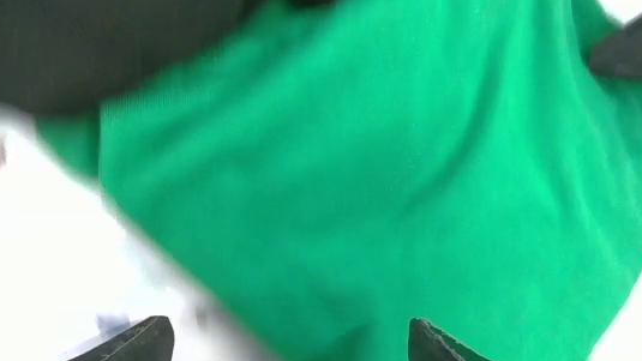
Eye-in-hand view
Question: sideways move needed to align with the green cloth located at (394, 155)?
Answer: 3.9 centimeters to the right

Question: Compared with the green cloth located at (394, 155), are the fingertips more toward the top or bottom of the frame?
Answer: bottom

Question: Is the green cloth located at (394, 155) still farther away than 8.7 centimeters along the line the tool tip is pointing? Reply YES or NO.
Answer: NO

